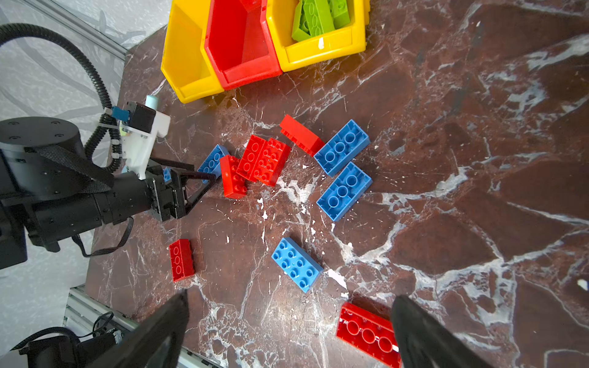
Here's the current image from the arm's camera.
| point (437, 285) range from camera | 0.212 m |
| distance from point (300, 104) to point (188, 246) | 0.311 m |
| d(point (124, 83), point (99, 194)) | 0.578 m |
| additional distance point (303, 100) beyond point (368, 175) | 0.062 m |
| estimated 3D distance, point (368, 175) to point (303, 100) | 0.149 m |
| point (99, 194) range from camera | 0.251 m |
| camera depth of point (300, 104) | 0.326 m |
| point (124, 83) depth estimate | 0.651 m |
